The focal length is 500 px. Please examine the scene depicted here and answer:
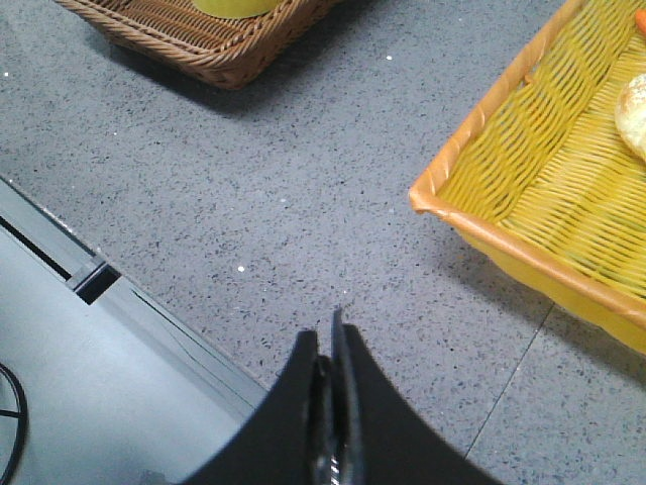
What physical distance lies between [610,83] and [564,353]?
0.756 ft

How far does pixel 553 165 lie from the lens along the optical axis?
1.147 ft

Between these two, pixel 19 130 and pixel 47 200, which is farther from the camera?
pixel 19 130

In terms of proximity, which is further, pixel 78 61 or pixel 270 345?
pixel 78 61

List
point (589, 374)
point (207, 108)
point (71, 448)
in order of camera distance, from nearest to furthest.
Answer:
point (589, 374) < point (207, 108) < point (71, 448)

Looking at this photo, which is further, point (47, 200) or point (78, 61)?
point (78, 61)

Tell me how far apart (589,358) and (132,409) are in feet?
3.604

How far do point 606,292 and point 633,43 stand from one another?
0.976ft

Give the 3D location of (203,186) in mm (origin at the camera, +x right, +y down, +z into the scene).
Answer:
(-90, -34, 384)

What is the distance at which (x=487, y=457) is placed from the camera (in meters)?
0.263

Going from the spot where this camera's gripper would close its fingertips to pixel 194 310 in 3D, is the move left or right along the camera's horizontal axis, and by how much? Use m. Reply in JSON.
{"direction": "left", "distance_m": 0.085}

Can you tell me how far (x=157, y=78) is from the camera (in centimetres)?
46.2

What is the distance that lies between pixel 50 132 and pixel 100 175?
7.7 centimetres

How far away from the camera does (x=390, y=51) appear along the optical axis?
455 mm

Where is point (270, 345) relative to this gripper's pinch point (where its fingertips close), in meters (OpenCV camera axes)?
(-0.034, 0.039, 0.191)

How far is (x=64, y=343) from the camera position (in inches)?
49.85

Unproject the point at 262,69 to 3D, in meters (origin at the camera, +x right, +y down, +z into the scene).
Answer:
(-0.049, -0.139, 0.430)

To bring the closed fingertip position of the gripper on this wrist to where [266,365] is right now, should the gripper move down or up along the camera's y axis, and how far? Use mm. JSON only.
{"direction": "down", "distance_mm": 49}

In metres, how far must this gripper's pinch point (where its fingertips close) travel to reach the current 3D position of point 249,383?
0.197

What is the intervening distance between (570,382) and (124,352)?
1162mm

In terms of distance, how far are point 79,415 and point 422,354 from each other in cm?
112.2

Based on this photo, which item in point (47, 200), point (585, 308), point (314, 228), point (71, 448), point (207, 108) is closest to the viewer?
point (585, 308)

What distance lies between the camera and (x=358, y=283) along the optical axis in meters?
0.326

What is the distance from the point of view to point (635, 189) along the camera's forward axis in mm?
335

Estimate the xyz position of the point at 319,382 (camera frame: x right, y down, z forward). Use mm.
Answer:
(0, 28, 91)

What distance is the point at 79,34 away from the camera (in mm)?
512

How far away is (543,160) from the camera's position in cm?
34.7
